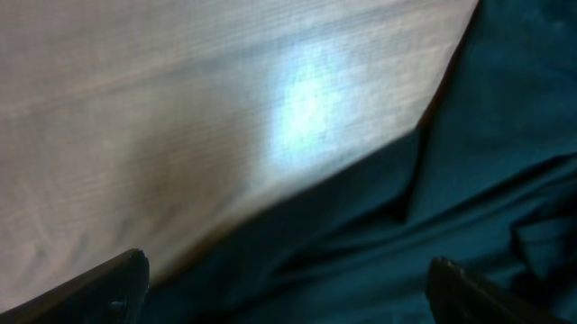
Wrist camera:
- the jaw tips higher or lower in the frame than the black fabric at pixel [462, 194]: Lower
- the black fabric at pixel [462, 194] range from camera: 0.195 metres
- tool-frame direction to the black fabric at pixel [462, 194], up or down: Down
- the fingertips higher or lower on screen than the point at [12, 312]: Higher
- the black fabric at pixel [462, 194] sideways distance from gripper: Right 0.116 metres
